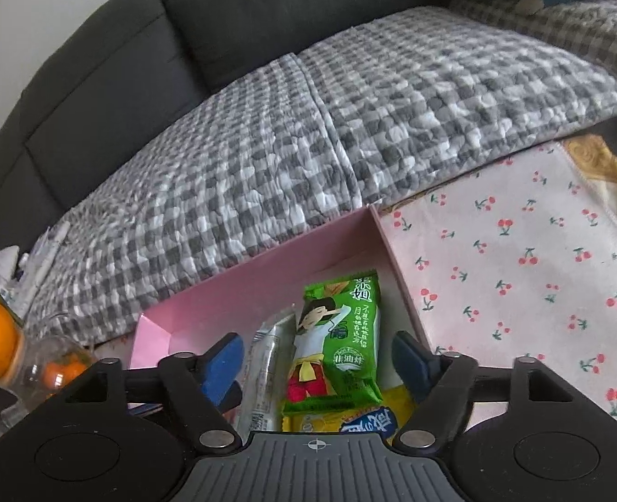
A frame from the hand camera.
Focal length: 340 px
Which sits further from the lens, pixel <525, 349> or pixel <350, 151>?
Answer:
My answer is pixel <350, 151>.
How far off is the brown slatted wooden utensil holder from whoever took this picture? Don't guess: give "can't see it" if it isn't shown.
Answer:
can't see it
Find the pink box. Give the pixel, then the depth in mm. Don't guess: give "can't see it" if it isn't shown.
Answer:
<208, 311>, 318 millimetres
Point to a green snack packet, then give the depth in mm. Don't guess: give "can't see it" if it isn't shown.
Answer:
<341, 338>, 182 millimetres
What's the depth to pixel <38, 342>?
Answer:
I'd estimate 319 millimetres.
So how far is pixel <550, 308> from the yellow packet at <350, 419>? Don't guess: give "can't see it" if it isn't shown.
Answer:
My estimate is 147 millimetres.
